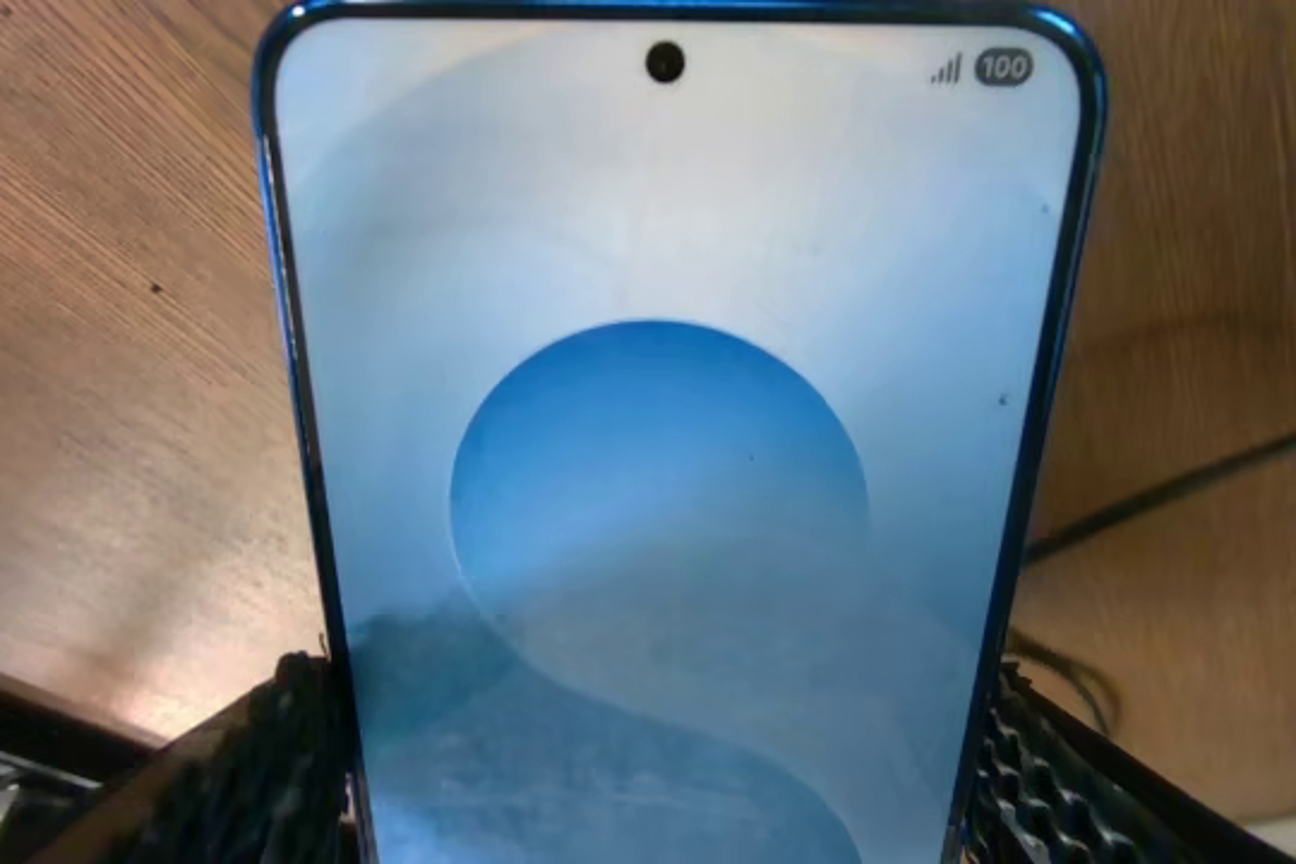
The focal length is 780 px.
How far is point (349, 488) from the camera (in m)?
0.08
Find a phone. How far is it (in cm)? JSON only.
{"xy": [675, 231], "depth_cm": 7.3}
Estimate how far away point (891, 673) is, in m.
0.09
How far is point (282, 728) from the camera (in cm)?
7.8
